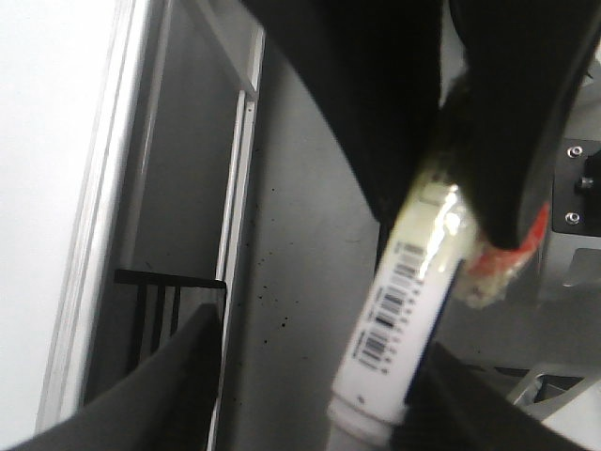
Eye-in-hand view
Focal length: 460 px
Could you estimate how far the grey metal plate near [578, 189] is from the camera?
32 cm
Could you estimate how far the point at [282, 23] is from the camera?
7 cm
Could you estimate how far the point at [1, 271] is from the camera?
26 cm
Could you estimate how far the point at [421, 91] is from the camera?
10 cm
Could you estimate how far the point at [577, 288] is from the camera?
42 cm
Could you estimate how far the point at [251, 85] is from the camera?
74 cm
